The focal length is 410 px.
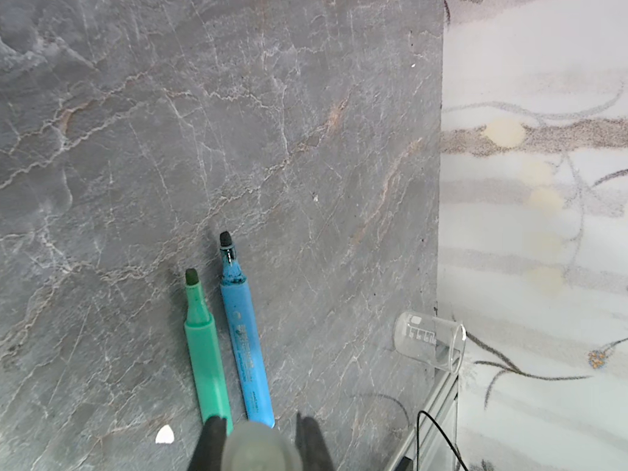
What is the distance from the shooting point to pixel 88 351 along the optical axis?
158 millimetres

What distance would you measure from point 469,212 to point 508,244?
6.2cm

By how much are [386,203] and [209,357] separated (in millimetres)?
240

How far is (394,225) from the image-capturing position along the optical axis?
1.361 feet

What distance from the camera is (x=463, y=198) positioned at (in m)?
0.61

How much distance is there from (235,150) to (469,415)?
25.52 inches

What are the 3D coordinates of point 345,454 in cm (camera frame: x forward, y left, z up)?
(38.3, -2.4, -18.0)

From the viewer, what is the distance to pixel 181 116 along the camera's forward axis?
0.593ft

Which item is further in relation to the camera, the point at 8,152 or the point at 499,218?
the point at 499,218

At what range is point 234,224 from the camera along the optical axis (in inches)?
8.73

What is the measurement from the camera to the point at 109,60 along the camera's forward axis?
0.484 ft

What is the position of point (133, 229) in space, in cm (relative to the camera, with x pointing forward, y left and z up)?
(16.8, 7.8, 0.3)

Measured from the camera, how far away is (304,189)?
0.27m

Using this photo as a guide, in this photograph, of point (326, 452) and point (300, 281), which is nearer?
point (326, 452)

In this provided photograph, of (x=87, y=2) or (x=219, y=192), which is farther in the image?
(x=219, y=192)

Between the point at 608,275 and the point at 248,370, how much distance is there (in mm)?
505

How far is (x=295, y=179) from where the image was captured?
26.4cm
